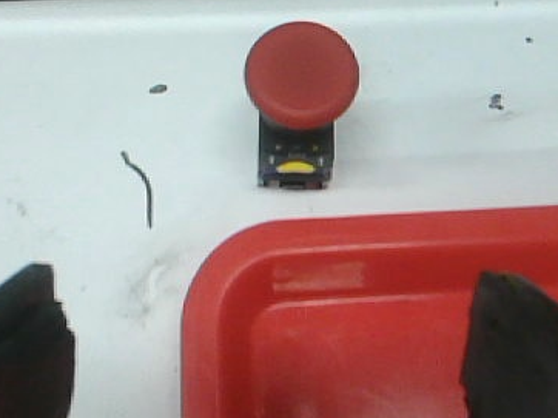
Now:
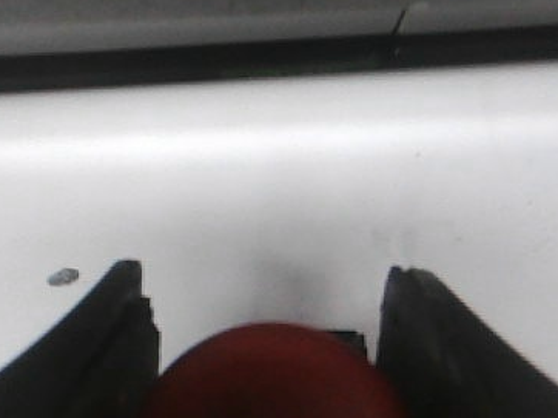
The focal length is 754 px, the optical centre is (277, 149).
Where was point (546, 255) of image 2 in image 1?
[440, 80]
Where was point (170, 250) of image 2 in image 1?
[223, 76]
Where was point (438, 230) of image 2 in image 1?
[378, 67]
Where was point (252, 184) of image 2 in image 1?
hidden
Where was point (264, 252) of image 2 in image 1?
hidden
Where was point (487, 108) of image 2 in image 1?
[407, 4]
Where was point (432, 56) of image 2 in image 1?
out of view
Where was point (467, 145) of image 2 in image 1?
[395, 23]
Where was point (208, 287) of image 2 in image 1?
[245, 95]
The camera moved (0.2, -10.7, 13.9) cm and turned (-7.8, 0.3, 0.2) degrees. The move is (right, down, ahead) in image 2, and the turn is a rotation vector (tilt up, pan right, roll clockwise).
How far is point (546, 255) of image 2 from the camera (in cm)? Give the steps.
Same point in image 1: (440, 80)
Lens distortion: small
Without the rotation = (440, 80) rotated by (7.8, -0.3, -0.2) degrees = (439, -26)
Shift in y = -26 - 255 = -281 px
Pixels from centre = -26 - 149 = -175 px
Depth = (focal length × move down - pixels from centre × move ahead) / shift = (754 × (-10.7) - (-175) × 13.9) / (-281) = (-8067.8 - (-2432.5)) / (-281) = -5635.3 / (-281) = 20.1 cm
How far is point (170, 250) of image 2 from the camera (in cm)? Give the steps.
Same point in image 1: (223, 76)
Lens distortion: small
Without the rotation = (223, 76) rotated by (7.8, -0.3, -0.2) degrees = (217, -30)
Shift in y = -30 - 250 = -280 px
Pixels from centre = -30 - 149 = -179 px
Depth = (focal length × move down - pixels from centre × move ahead) / shift = (754 × (-10.7) - (-179) × 13.9) / (-280) = (-8067.8 - (-2488.1)) / (-280) = -5579.7 / (-280) = 19.9 cm
